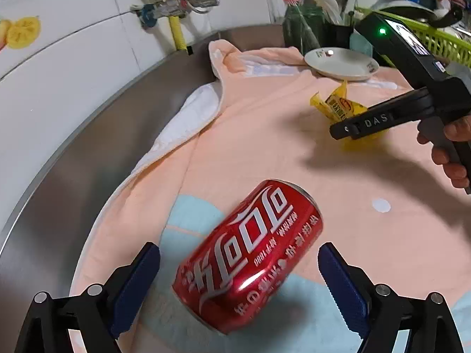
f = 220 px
1. Quick one: the peach towel or the wrapper, which is farther out from the camera?
the peach towel
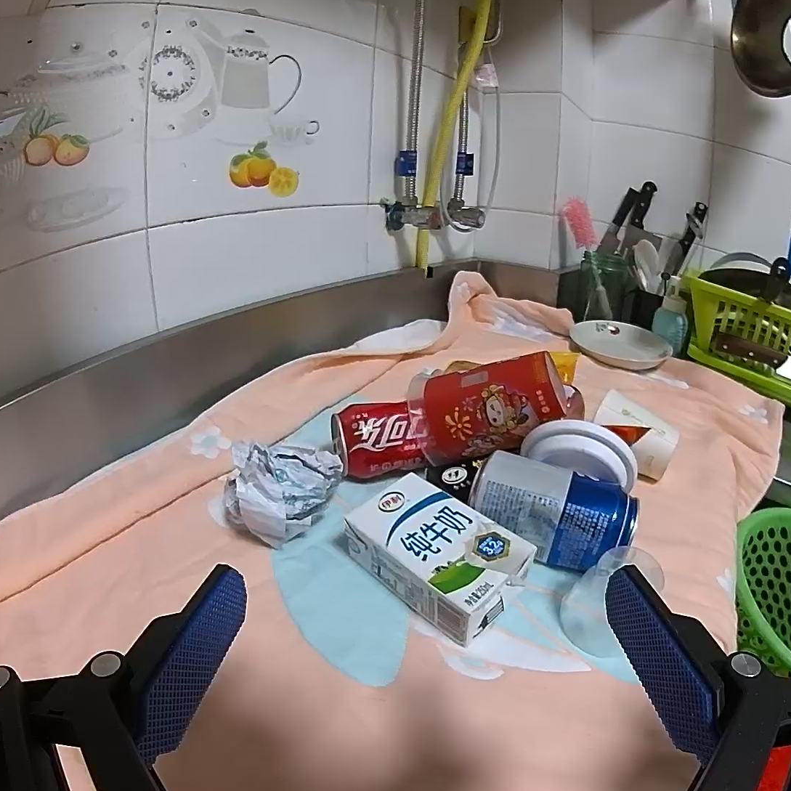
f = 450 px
2. Quick one: the milk carton or the cola can at 378,439, which is farther out from the camera?
the cola can
